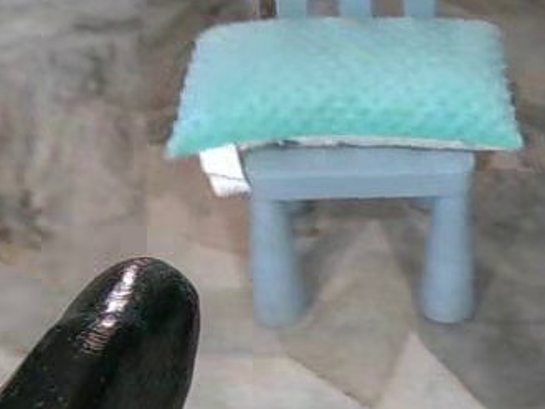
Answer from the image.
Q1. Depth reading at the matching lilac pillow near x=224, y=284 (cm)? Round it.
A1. I can't see the matching lilac pillow here.

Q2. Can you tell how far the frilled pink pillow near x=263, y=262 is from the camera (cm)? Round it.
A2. The camera can't see the frilled pink pillow from here.

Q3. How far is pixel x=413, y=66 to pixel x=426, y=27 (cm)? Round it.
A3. ~10 centimetres

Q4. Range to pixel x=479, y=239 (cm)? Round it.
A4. ~105 centimetres

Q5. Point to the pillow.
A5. x=347, y=83

